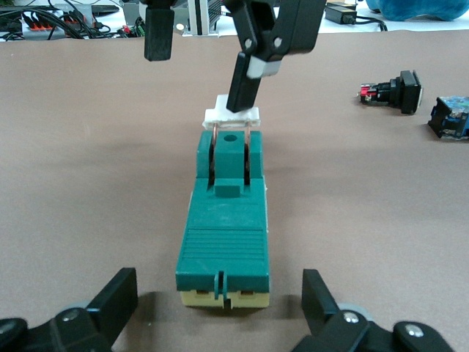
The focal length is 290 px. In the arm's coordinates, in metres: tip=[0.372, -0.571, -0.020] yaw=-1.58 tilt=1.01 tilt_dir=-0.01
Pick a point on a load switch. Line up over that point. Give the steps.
Load switch: pixel (223, 228)
Spot straight below the gripper: (218, 286)
Offset right in the picture: about 0.004 m
Offset up in the picture: about 0.009 m
Picture right, in the arm's axes = (cos(yaw), sin(yaw)) = (cos(-1.58), sin(-1.58)) = (-0.009, -1.000)
Picture up, in the arm's axes = (-sin(yaw), cos(yaw)) = (1.000, -0.009)
Move = offset right * picture right + offset up * picture up = 0.004 * (-0.009, -1.000) + 0.009 * (1.000, -0.009) = (0.009, -0.004) m
Target = tip + move = (0.372, -0.571) + (0.009, -0.004) = (0.381, -0.575) m
Length of the move = sqrt(0.009^2 + (-0.004)^2) = 0.010 m
Lined up before the move (within 0.02 m)? 0.010 < 0.02, so yes
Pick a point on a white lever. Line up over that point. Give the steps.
White lever: pixel (231, 113)
Spot straight below the gripper: (218, 286)
Offset right in the picture: about 0.008 m
Offset up in the picture: about 0.101 m
Picture right, in the arm's axes = (cos(yaw), sin(yaw)) = (cos(-1.58), sin(-1.58)) = (-0.009, -1.000)
Picture up, in the arm's axes = (-sin(yaw), cos(yaw)) = (1.000, -0.009)
Move = offset right * picture right + offset up * picture up = 0.008 * (-0.009, -1.000) + 0.101 * (1.000, -0.009) = (0.101, -0.009) m
Target = tip + move = (0.372, -0.571) + (0.101, -0.009) = (0.473, -0.580) m
Length of the move = sqrt(0.101^2 + (-0.009)^2) = 0.101 m
Lined up before the move (within 0.02 m)? 0.101 >= 0.02, so no
